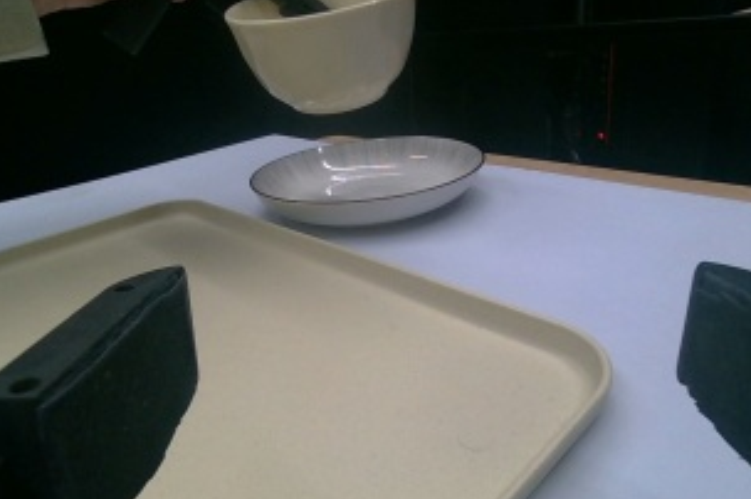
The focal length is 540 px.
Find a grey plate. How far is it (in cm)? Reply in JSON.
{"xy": [366, 179], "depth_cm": 46.4}
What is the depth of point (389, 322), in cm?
25.1
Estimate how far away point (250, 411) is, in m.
0.204
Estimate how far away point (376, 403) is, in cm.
20.0
